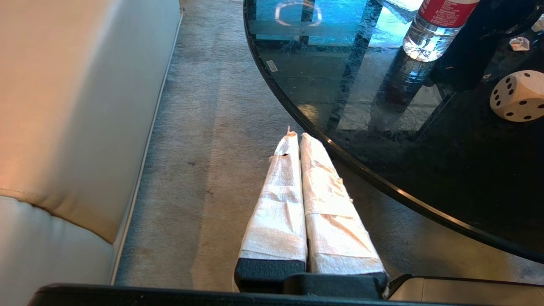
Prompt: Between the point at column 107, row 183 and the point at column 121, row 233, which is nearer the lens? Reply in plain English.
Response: The nearer one is the point at column 107, row 183.

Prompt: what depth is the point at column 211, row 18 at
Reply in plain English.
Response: 46.0 inches or so.

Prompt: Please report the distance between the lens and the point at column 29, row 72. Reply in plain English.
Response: Roughly 15.5 inches from the viewpoint.

